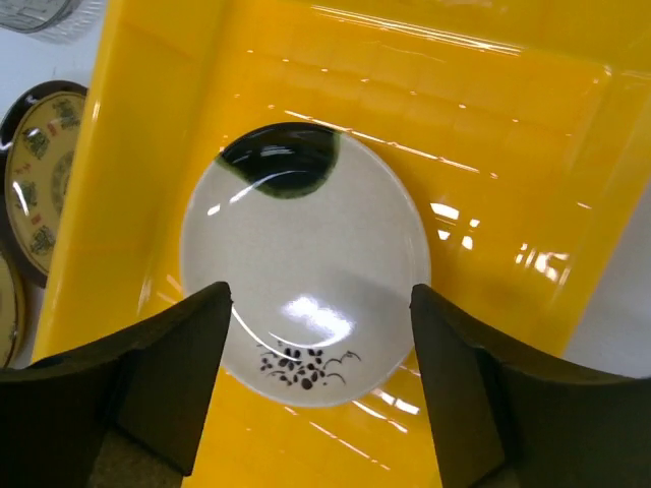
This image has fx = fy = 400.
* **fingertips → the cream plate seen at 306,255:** 73 millimetres
